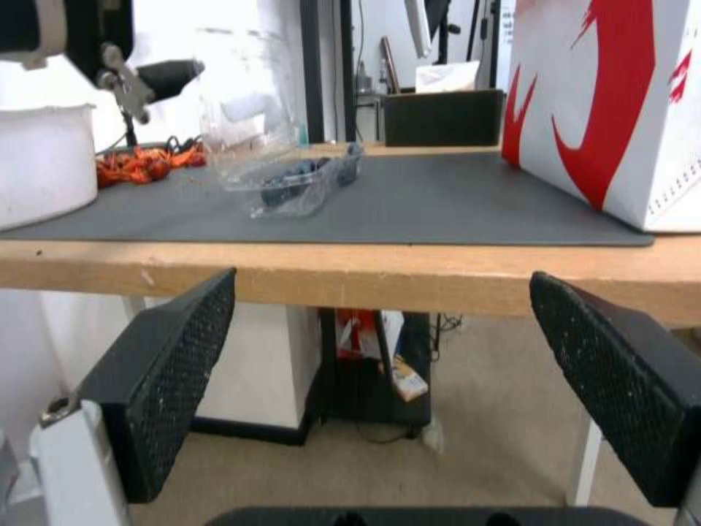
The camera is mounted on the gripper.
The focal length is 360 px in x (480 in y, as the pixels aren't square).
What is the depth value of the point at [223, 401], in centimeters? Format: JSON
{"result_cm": 121.9}
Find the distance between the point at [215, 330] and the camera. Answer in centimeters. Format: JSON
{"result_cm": 10.0}
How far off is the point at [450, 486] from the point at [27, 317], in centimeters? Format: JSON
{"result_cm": 147.4}
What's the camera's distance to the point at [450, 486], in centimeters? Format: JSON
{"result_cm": 103.9}
